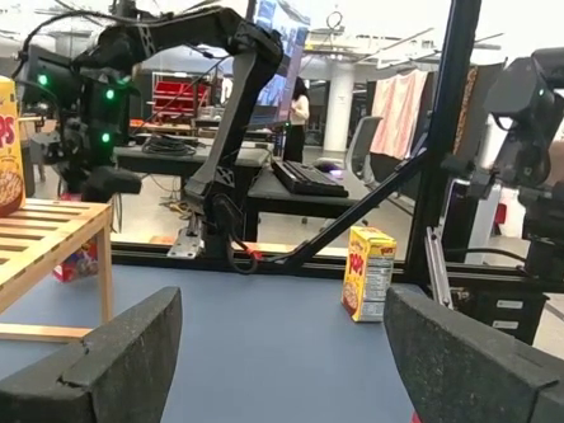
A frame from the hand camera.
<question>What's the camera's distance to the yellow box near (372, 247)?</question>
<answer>54.7 centimeters</answer>
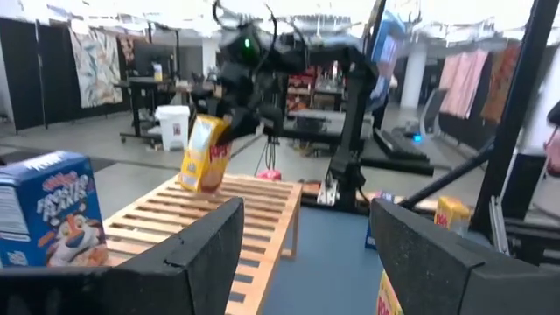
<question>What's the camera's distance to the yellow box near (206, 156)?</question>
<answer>46.0 centimeters</answer>
